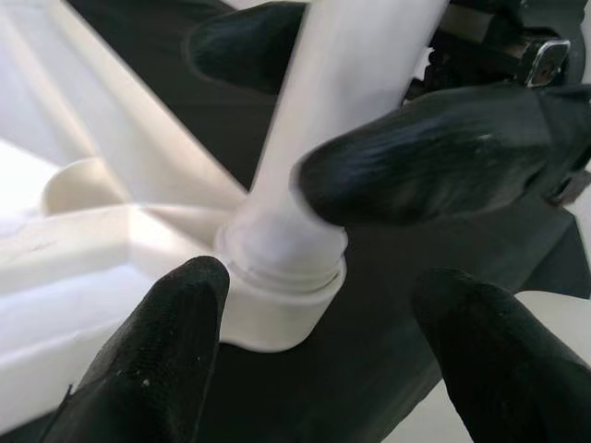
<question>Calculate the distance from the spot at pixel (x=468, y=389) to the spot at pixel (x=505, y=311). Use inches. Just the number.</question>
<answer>0.7</answer>
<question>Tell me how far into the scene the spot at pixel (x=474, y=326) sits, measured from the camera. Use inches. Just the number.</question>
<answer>3.0</answer>
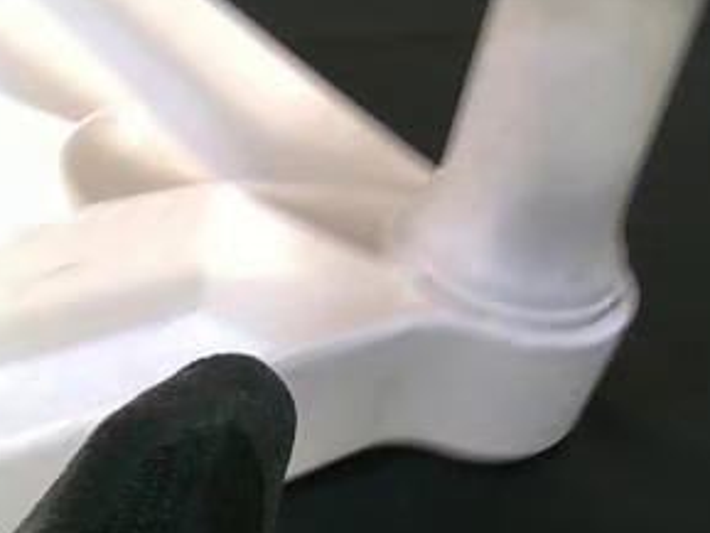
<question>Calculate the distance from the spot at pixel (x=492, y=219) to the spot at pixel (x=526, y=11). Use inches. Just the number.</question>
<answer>1.9</answer>
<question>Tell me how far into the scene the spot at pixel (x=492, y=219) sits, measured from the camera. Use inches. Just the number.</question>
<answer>8.7</answer>
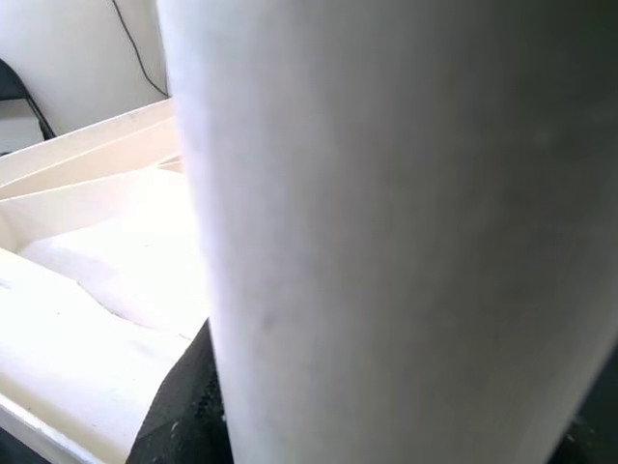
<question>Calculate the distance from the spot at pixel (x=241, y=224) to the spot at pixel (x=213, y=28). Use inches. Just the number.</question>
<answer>1.5</answer>
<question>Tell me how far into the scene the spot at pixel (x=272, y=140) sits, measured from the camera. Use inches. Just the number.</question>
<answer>2.6</answer>
